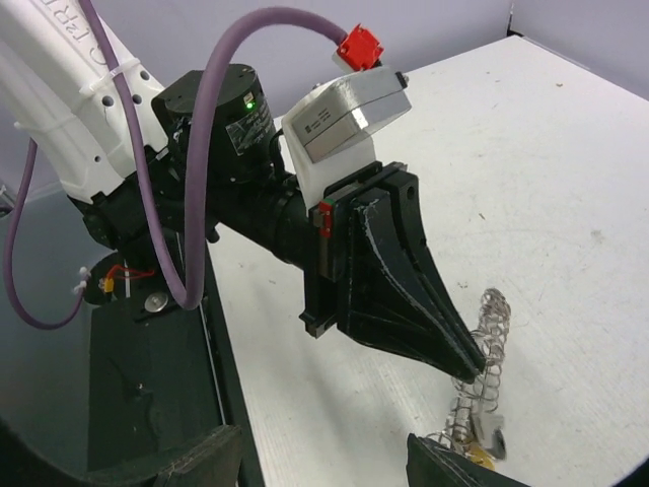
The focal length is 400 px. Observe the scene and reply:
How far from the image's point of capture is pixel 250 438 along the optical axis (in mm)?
373

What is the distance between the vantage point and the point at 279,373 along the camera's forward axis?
0.41 metres

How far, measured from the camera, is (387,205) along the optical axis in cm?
19.4

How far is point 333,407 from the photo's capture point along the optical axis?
376 mm

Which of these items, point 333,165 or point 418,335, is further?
point 418,335

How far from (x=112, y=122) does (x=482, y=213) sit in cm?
40.1

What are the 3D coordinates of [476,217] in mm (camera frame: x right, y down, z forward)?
(185, -29, 480)

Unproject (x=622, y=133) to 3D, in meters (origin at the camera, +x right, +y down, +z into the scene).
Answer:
(0.394, -0.142, 0.518)

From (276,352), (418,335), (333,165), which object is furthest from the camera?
(276,352)

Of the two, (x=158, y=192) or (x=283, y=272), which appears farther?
(x=283, y=272)

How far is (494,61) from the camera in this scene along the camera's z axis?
681 millimetres

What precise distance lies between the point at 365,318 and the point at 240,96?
140mm

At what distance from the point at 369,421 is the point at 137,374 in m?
0.25

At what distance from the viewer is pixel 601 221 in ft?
1.45

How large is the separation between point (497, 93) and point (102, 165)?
566 millimetres

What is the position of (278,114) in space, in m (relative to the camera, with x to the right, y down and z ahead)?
(-0.090, -0.261, 0.814)

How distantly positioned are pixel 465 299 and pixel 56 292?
525 mm

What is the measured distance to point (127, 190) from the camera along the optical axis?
1.410 ft

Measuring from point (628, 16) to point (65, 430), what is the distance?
94.4 cm

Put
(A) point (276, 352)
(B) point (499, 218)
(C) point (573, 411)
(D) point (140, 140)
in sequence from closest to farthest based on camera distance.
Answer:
(D) point (140, 140)
(C) point (573, 411)
(A) point (276, 352)
(B) point (499, 218)

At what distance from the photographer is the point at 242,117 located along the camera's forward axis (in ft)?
0.70

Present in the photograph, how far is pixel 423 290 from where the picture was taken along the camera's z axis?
0.21 m

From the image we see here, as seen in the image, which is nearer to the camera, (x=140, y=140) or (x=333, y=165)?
(x=333, y=165)
